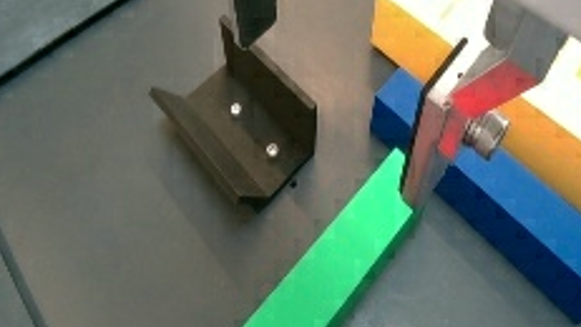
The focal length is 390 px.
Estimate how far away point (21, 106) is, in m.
0.380
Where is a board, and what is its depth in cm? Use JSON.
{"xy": [433, 8], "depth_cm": 35.9}
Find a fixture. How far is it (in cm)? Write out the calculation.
Pixel: (245, 129)
Edges: (204, 83), (296, 175)
Size in pixels = sqrt((296 - 204)**2 + (175 - 83)**2) = 130 px
Actual size ~ 11.9 cm
Depth = focal length * actual size / size in pixels = 390 * 11.9 / 130 = 35.7 cm
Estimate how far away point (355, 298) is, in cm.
28.5
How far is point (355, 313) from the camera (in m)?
0.293
